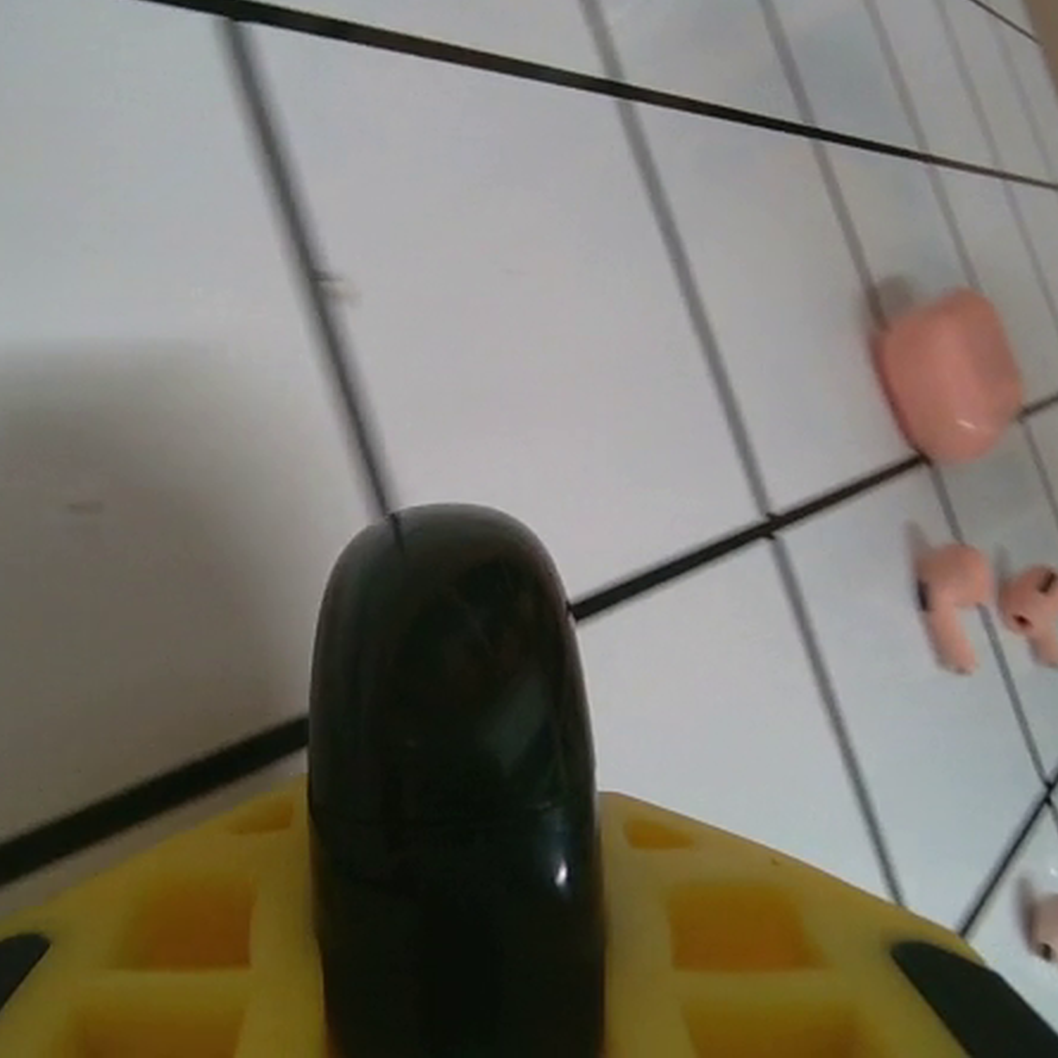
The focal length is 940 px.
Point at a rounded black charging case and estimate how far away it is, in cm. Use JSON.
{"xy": [452, 802], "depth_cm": 6.4}
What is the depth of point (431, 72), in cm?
16.3
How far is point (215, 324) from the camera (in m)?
0.120
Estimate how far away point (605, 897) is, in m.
0.070
